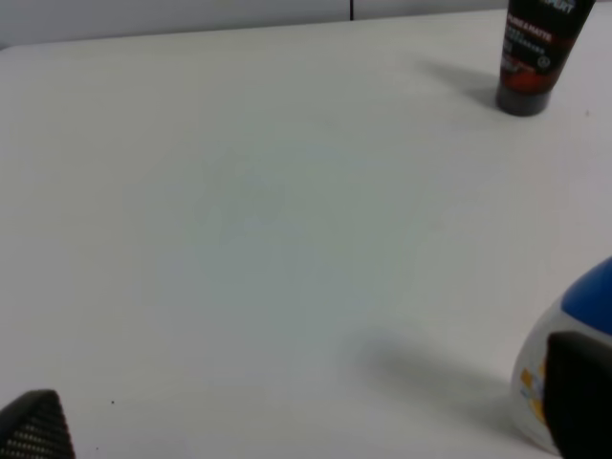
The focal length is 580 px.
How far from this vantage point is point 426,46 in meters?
0.615

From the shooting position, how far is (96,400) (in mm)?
378

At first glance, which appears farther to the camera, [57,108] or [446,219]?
[57,108]

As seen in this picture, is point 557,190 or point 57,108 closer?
point 557,190

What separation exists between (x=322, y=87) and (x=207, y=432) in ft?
1.151

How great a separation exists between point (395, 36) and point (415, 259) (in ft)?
0.979

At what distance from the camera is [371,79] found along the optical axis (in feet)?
1.907

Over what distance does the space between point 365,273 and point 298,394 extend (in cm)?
10.4

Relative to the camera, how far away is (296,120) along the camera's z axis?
546 mm

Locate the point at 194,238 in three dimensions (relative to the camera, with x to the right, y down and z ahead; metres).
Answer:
(-0.087, 0.010, 0.459)

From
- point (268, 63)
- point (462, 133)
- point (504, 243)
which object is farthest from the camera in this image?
point (268, 63)

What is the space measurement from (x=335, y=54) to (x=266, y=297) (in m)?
0.307

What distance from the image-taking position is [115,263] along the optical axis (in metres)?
0.448

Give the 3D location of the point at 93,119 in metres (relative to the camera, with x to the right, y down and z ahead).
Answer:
(-0.203, -0.102, 0.561)

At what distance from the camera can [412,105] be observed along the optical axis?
0.553 meters

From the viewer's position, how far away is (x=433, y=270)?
43.1 centimetres

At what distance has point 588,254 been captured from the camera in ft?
1.430

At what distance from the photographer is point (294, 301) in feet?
1.372

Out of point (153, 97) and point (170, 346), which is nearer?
point (170, 346)

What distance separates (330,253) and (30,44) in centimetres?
46.5

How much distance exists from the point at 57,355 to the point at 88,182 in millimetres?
165

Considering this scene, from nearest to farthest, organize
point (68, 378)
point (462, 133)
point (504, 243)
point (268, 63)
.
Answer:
point (68, 378)
point (504, 243)
point (462, 133)
point (268, 63)

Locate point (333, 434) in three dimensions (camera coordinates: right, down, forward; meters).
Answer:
(0.017, 0.128, 0.357)
